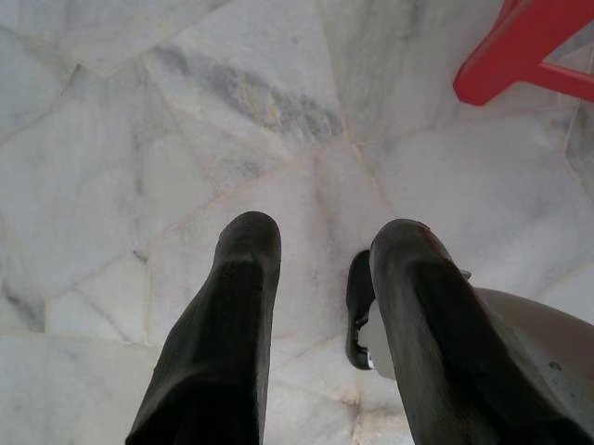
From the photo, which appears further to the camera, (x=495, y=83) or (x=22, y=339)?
(x=22, y=339)

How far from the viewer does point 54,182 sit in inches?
28.11

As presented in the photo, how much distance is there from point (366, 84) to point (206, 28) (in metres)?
0.32

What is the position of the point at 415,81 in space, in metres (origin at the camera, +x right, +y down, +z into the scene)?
(0.205, -0.247, 0.667)

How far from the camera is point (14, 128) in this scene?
2.396 ft

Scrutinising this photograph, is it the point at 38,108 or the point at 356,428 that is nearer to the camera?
the point at 356,428

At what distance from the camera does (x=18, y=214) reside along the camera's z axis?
28.16 inches

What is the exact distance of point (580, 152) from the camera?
641 millimetres

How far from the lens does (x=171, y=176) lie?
0.69 m

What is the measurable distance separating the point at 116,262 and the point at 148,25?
456 millimetres

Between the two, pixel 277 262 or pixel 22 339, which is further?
pixel 22 339

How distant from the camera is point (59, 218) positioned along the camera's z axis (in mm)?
707

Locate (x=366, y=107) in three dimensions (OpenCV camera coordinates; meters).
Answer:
(0.118, -0.201, 0.670)

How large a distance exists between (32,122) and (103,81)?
16.4 centimetres

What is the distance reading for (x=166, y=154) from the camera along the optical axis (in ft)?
2.28

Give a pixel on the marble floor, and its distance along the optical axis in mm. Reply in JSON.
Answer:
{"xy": [187, 120], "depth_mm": 696}

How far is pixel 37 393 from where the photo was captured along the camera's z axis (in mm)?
691

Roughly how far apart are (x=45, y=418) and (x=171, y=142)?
0.56 metres
